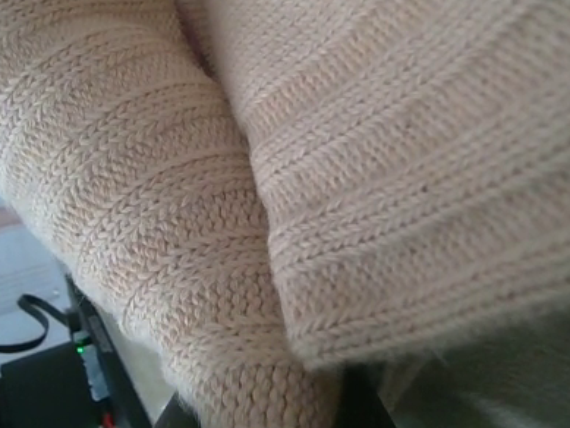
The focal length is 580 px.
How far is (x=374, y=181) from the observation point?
2.56 inches

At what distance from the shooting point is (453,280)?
6.0cm

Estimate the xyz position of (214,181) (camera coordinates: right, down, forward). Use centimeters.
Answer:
(-0.9, -0.4, 7.6)

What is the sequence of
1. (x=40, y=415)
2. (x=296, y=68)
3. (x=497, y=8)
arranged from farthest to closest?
1. (x=40, y=415)
2. (x=296, y=68)
3. (x=497, y=8)

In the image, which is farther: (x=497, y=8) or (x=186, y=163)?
(x=186, y=163)

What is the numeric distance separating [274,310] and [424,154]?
0.082 ft

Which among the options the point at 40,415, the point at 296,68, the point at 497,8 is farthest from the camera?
the point at 40,415

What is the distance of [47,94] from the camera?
78mm

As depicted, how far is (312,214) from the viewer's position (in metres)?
0.068

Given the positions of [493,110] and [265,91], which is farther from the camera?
[265,91]

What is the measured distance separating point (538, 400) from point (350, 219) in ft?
0.095

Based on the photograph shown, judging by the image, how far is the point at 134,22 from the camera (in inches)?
3.56

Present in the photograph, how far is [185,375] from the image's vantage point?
0.070 m

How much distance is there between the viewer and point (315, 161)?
0.231 ft

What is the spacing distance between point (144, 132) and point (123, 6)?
27 millimetres

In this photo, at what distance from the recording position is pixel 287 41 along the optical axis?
77 mm

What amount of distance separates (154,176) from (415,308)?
1.43 inches

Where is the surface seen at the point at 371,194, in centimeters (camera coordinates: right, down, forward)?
(1.0, -0.2, 6.5)

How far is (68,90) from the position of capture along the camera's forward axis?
0.078 metres

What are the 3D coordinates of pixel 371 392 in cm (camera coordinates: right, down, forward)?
(1.0, 2.1, 7.2)

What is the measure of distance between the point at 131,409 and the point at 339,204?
30.4 cm

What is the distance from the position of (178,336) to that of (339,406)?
0.021 meters
